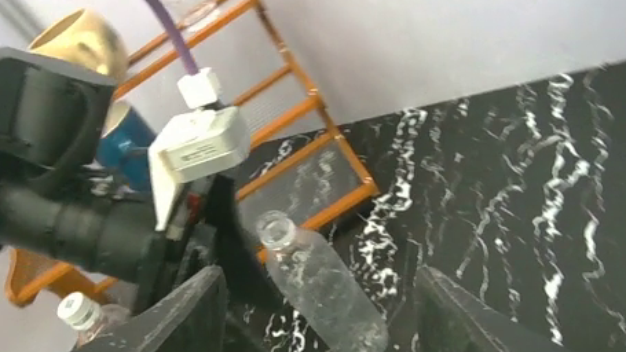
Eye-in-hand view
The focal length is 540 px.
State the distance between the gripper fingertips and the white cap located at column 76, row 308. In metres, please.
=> Straight-line range from the fingertips to the white cap located at column 76, row 308: 0.449 m.
